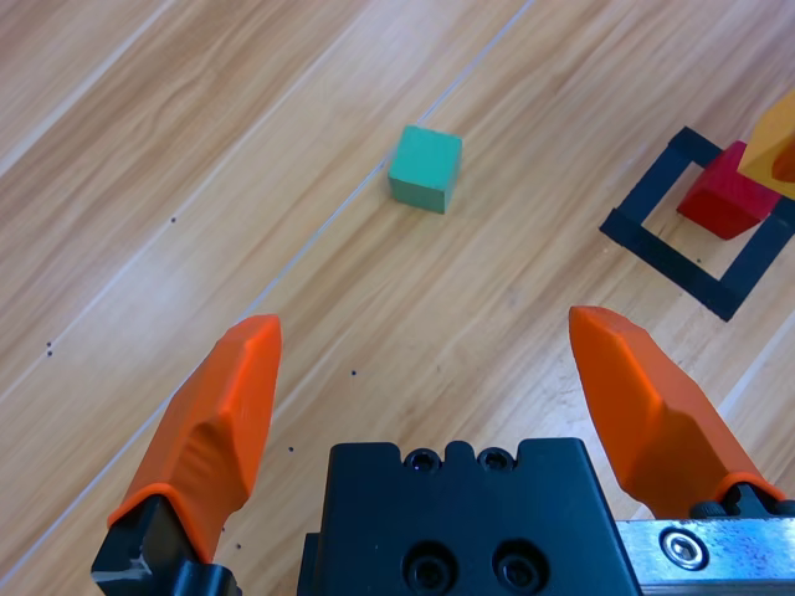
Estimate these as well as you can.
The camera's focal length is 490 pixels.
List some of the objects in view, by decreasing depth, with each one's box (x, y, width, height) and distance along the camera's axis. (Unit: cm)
1. black square frame: [600, 127, 195, 195], 32.5 cm
2. green cube: [388, 125, 74, 89], 32.2 cm
3. red cube: [677, 140, 103, 100], 30.0 cm
4. yellow block: [738, 89, 57, 110], 25.5 cm

